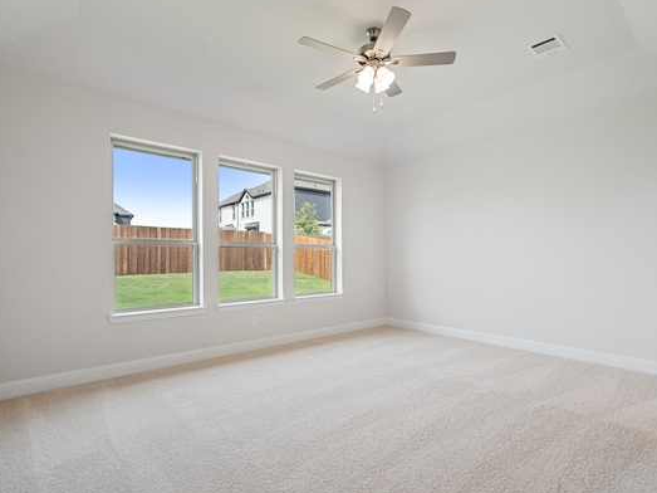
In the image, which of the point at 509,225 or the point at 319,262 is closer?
the point at 509,225

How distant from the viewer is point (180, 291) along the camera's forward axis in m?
4.29

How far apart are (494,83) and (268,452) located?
3845 millimetres

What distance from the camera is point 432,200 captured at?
5445mm

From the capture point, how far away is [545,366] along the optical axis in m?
3.72

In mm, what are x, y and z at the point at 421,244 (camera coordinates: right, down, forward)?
(1406, -24, 5584)

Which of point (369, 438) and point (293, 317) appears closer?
point (369, 438)

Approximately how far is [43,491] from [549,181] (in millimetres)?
4969

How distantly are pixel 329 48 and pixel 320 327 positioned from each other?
3615mm

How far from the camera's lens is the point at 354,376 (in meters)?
3.54

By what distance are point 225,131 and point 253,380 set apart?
9.05 feet

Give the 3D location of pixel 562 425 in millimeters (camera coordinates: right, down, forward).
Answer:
(1581, 1211, 2423)

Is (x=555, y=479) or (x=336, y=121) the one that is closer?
(x=555, y=479)

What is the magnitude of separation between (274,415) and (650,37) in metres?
3.97

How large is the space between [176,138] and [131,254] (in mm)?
1279

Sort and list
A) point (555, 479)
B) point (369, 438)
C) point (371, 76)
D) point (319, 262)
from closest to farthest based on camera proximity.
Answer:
1. point (555, 479)
2. point (369, 438)
3. point (371, 76)
4. point (319, 262)

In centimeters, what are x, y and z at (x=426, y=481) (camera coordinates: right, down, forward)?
(50, 120, 187)

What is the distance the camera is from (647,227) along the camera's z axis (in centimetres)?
349

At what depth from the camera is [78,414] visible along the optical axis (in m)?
2.82

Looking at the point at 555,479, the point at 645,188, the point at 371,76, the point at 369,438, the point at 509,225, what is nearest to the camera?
the point at 555,479

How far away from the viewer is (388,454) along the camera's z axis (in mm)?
2140

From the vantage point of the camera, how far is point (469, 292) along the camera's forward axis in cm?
499

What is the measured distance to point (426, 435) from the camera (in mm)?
2348
